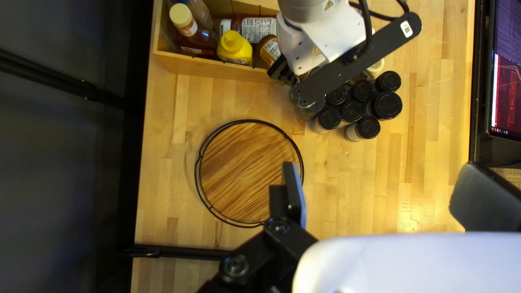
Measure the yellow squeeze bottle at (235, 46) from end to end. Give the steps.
Real size ≈ 6.2 cm
Endpoints: (232, 63), (238, 33)
Size in pixels = √((238 - 232)² + (63 - 33)²) = 31 px
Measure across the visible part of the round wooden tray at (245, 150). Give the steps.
Real size ≈ 24.4 cm
Endpoints: (208, 208), (282, 130)
Size in pixels = √((282 - 208)² + (208 - 130)²) = 108 px
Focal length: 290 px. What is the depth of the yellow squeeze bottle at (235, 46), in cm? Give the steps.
Distance = focal length × real size / size in pixels = 290 × 6.2 / 31 = 58.0 cm
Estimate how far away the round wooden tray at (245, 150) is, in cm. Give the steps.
Distance = focal length × real size / size in pixels = 290 × 24.4 / 108 = 65.5 cm
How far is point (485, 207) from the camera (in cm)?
12.8
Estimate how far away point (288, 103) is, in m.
0.67
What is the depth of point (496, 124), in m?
0.66
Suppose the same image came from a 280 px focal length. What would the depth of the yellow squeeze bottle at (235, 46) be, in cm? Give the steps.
Distance = focal length × real size / size in pixels = 280 × 6.2 / 31 = 56.0 cm
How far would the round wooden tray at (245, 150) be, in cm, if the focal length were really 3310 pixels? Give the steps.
Distance = focal length × real size / size in pixels = 3310 × 24.4 / 108 = 747.8 cm
